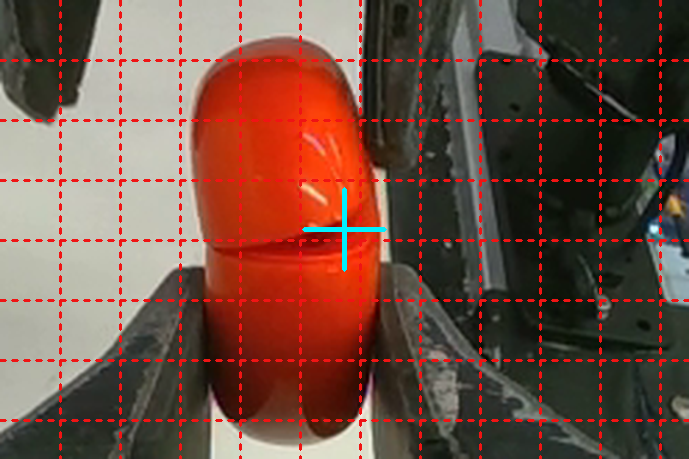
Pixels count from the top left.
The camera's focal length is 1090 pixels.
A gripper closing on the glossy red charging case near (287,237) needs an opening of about two centimetres.
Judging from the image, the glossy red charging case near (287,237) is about five centimetres long.
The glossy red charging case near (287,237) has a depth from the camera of twelve centimetres.
